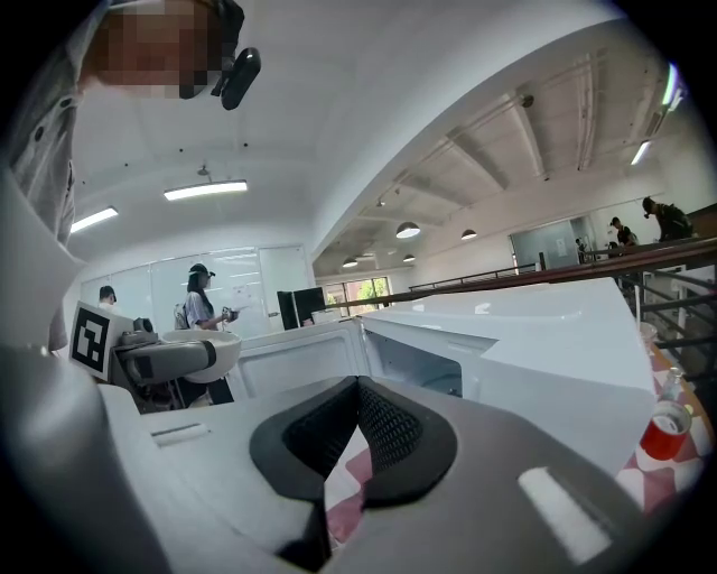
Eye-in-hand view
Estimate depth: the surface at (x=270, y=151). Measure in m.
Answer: 2.161 meters from the camera.
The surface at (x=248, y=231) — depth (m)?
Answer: 2.913 meters, roughly.
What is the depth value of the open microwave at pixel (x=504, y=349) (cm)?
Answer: Close to 8.6 centimeters.
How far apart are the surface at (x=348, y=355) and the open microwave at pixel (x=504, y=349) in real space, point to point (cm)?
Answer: About 35.8 centimeters, straight-line.
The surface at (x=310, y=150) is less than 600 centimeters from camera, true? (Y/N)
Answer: Y
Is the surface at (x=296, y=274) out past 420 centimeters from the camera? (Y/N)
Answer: N
